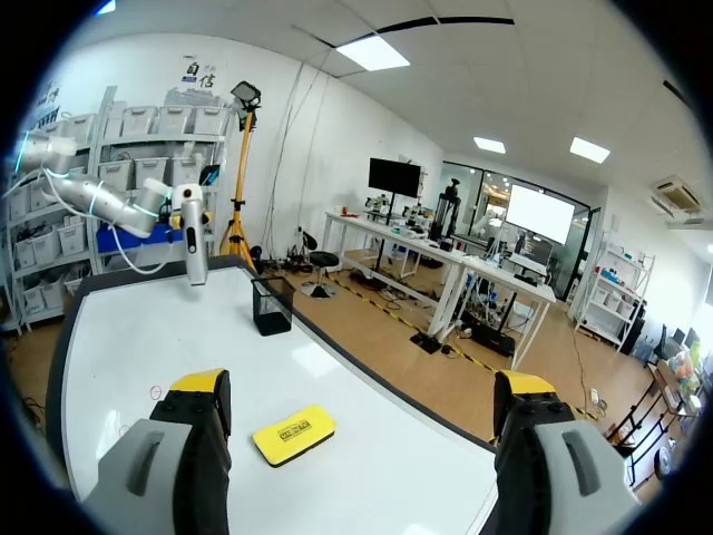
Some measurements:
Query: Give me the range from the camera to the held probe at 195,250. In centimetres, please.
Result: ~40.3 centimetres
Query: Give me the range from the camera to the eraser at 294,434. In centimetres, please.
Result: ~23.6 centimetres
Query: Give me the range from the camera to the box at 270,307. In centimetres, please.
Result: ~43.2 centimetres
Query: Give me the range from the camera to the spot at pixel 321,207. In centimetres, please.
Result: ~315.8 centimetres
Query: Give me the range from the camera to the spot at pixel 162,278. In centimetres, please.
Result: ~51.7 centimetres
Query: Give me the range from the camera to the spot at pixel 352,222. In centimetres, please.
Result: ~229.5 centimetres
